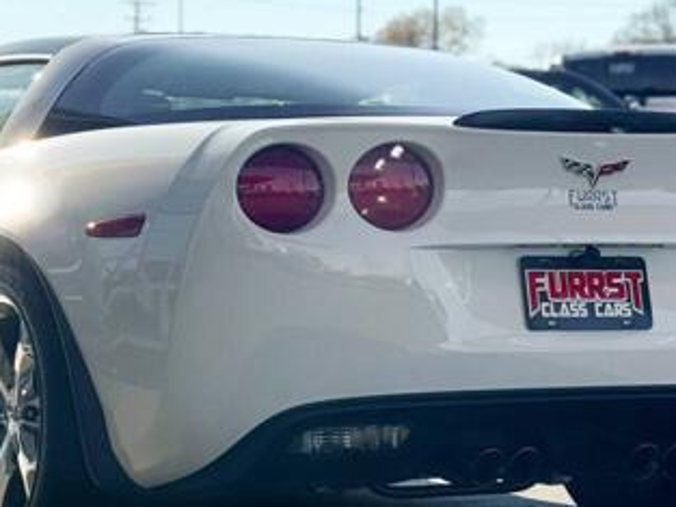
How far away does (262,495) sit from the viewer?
7039 mm

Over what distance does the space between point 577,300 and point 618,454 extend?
1.42 ft

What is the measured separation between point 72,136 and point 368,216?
37.2 inches

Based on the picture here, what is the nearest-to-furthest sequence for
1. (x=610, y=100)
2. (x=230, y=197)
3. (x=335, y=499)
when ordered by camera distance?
(x=230, y=197) < (x=335, y=499) < (x=610, y=100)

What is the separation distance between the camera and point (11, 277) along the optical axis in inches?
210

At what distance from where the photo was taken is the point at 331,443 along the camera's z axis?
4795 mm

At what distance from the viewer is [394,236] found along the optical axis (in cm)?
480

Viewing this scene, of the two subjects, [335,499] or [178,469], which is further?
[335,499]

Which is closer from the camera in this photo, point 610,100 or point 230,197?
point 230,197

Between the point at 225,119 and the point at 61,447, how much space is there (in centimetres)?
93

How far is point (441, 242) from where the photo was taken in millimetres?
4834

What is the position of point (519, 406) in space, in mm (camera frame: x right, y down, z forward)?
(399, 338, 4874)

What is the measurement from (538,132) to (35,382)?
134cm

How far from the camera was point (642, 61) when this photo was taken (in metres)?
25.7

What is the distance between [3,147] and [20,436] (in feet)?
2.72

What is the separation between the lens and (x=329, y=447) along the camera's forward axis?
480 centimetres

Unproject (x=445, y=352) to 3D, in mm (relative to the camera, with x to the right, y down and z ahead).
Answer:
(234, 215, 4796)

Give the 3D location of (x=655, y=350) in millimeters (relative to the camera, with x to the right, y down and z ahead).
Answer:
(715, 219, 4994)

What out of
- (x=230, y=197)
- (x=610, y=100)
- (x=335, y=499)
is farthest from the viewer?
(x=610, y=100)

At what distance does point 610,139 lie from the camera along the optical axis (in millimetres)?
5031

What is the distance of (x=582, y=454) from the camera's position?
5108 millimetres

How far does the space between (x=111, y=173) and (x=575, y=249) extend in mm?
1077
